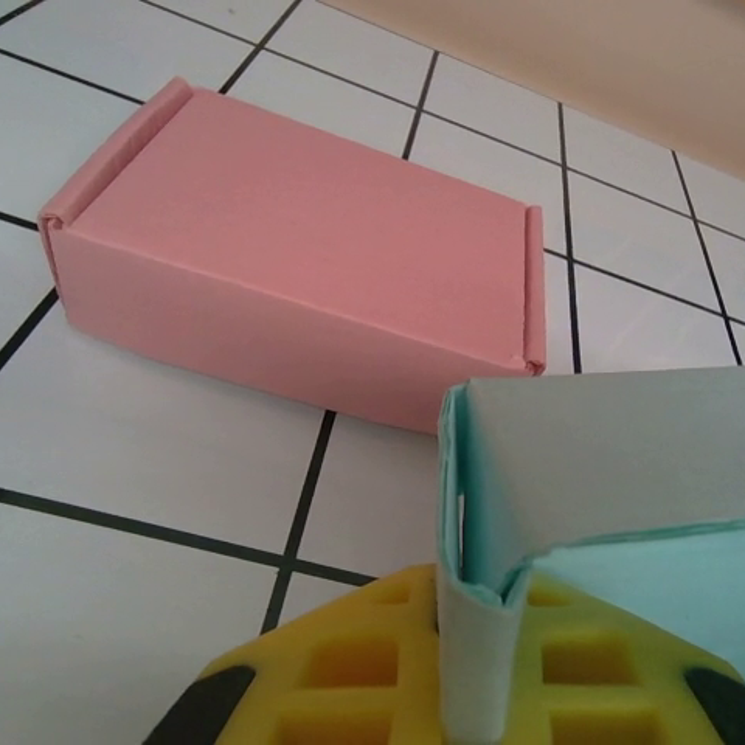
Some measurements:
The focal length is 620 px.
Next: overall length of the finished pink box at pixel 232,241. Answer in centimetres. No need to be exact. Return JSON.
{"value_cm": 16}
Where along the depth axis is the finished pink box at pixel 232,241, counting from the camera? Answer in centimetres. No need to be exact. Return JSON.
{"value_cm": 19}
